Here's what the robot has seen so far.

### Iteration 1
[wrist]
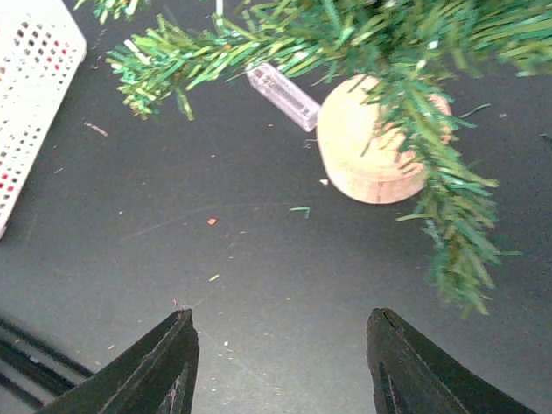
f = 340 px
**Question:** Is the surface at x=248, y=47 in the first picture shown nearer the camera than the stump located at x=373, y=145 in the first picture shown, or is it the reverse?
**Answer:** the surface at x=248, y=47 in the first picture shown

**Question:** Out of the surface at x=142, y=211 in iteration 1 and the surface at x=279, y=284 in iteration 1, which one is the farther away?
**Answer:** the surface at x=142, y=211 in iteration 1


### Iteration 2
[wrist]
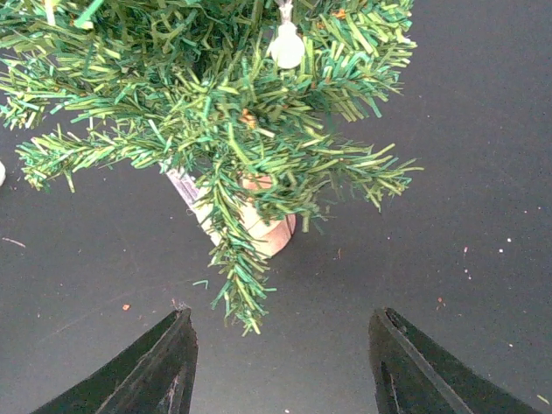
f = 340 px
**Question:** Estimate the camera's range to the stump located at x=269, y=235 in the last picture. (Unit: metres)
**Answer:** about 0.327 meters

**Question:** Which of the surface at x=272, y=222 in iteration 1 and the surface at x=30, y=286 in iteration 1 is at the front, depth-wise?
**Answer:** the surface at x=272, y=222 in iteration 1

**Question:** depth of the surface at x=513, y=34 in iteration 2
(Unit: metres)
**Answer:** about 0.436 meters

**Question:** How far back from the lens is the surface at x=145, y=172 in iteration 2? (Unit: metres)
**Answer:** about 0.437 meters

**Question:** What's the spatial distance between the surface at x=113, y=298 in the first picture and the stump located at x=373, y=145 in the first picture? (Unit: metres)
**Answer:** about 0.276 meters

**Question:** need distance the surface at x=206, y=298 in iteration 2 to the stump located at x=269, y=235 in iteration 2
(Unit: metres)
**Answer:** about 0.095 meters

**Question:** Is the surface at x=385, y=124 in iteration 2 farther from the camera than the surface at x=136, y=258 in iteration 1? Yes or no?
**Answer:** yes

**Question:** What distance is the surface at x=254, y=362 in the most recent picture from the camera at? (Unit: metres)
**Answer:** about 0.311 meters

